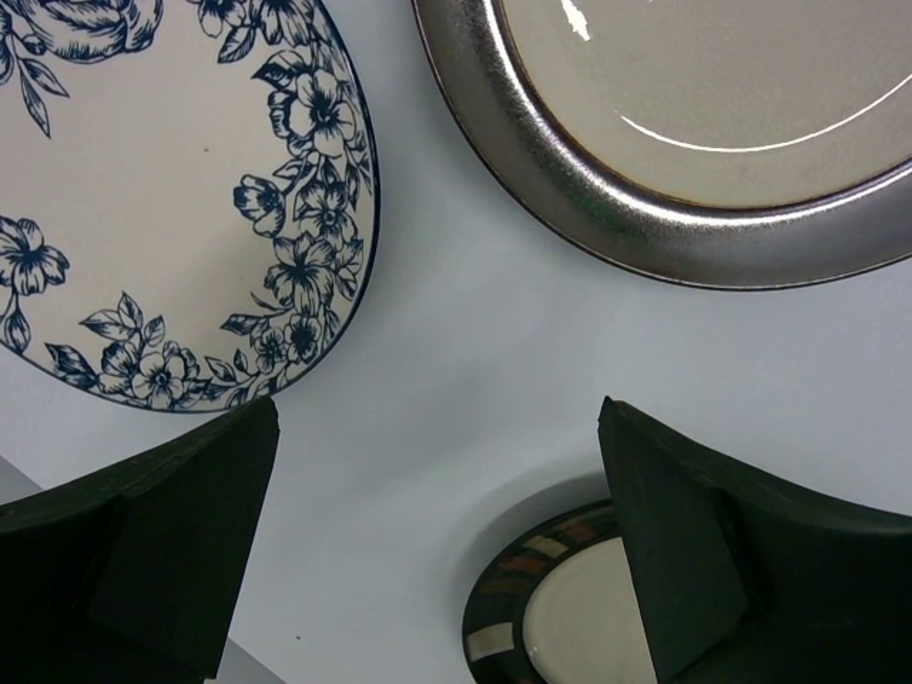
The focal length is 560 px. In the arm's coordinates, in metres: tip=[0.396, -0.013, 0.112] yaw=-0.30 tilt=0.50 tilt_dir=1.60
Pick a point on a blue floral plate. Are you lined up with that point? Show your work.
Blue floral plate: at (191, 191)
Where the gripper would land: (484, 298)
Gap right in the picture: about -0.117 m
Gap up in the picture: about 0.044 m
Picture right, in the arm's axes = (cos(yaw), sin(yaw)) = (cos(-0.30), sin(-0.30)) = (0.955, -0.296)
Picture up, in the arm's axes = (-sin(yaw), cos(yaw)) = (0.296, 0.955)
Move = gap right * picture right + gap up * picture up = -0.117 * (0.955, -0.296) + 0.044 * (0.296, 0.955) = (-0.099, 0.077) m
Goal = tip + move = (0.396, -0.013) + (-0.099, 0.077) = (0.297, 0.064) m
Length of the move = sqrt((-0.099)^2 + 0.077^2) = 0.125 m
Lined up (within 0.02 m)? 0.125 >= 0.02, so no
